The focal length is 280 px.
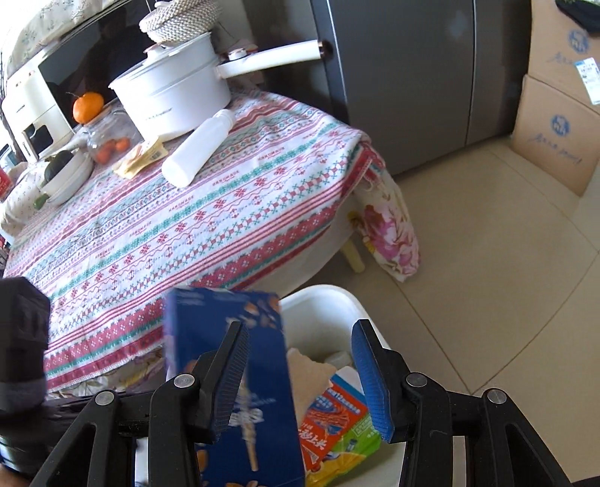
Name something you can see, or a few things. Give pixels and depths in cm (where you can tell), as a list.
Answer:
- dark fridge (412,75): 48.2 cm
- bin (322,304): 29.2 cm
- yellow wrapper (144,157): 44.5 cm
- white bottle (198,149): 37.0 cm
- white pot (176,89): 40.6 cm
- orange-green packet (337,423)

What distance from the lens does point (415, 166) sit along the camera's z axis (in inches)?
27.35

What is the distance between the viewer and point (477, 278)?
512 mm

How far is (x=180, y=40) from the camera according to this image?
16.00 inches

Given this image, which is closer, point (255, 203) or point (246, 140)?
point (255, 203)

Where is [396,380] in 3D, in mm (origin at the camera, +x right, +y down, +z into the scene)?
(24, 33, 65)

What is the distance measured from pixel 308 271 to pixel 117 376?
0.298m

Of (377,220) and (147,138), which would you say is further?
(147,138)

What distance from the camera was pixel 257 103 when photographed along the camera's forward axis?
0.490 meters

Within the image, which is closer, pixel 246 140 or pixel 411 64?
pixel 246 140

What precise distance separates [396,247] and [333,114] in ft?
1.092

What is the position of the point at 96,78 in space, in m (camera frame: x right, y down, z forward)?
(-0.523, -0.442, 0.456)

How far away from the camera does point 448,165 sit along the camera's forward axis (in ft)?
2.384

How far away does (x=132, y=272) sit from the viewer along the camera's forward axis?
293 millimetres

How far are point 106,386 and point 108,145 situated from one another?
0.551m

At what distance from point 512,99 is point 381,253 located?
2.672ft

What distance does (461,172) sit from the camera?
70.0 centimetres

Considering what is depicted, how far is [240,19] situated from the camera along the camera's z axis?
2.241 ft
